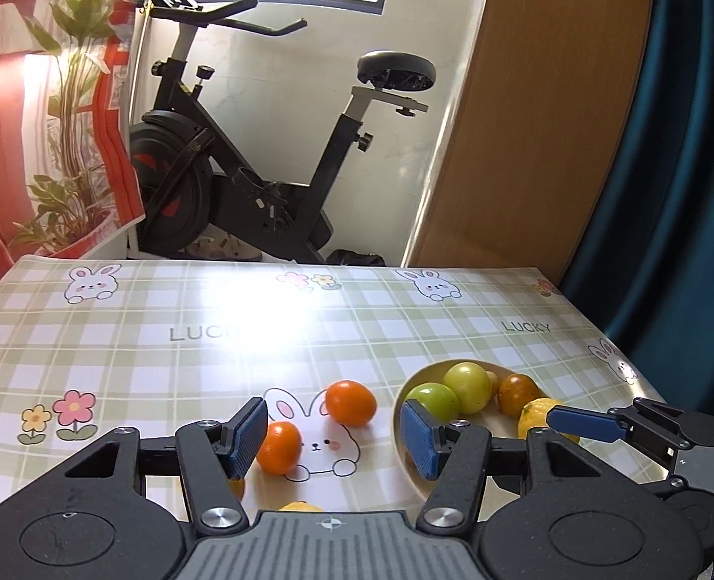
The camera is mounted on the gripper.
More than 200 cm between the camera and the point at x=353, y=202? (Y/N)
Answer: N
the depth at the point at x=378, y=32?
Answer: About 101.8 cm.
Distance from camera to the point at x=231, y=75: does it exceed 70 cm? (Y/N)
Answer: Y
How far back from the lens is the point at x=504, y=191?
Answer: Its depth is about 64.5 cm.
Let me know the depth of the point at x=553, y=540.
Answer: That's 4.5 cm.
